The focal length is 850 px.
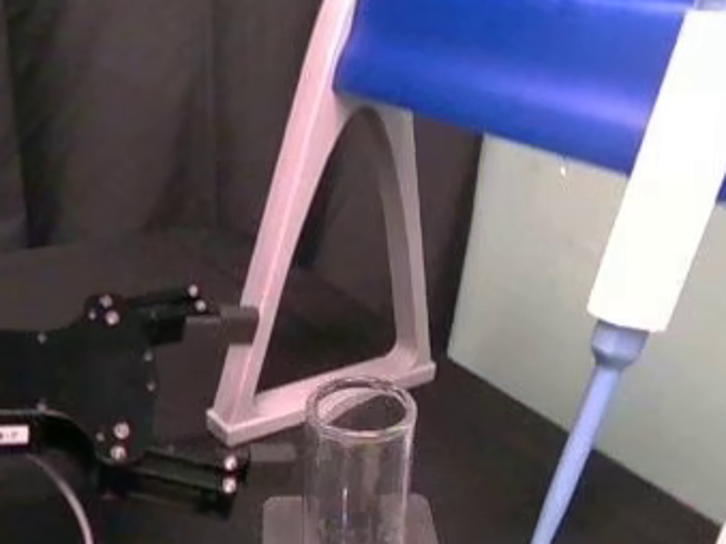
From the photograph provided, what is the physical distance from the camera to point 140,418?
0.321 metres

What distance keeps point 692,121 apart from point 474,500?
0.895 ft

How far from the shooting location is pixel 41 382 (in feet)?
1.048

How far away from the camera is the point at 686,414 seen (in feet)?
2.768

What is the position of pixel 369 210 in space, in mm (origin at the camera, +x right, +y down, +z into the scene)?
(6, -69, 958)

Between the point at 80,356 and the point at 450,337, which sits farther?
the point at 450,337

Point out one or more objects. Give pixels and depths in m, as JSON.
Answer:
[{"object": "test tube", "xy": [360, 457], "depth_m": 0.134}]

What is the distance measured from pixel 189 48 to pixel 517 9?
1.553 feet

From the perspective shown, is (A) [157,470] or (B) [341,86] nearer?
(A) [157,470]

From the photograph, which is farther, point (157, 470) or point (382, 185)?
point (382, 185)

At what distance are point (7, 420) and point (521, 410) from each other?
363 millimetres

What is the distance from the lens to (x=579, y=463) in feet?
1.043

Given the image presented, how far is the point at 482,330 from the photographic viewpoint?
105.5 centimetres

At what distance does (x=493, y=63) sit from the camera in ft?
1.239

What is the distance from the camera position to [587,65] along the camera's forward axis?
34.3cm

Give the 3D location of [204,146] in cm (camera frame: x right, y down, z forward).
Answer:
(-15.7, -12.4, 82.4)

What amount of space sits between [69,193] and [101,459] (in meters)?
0.519

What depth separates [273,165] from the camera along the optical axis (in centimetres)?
87.0
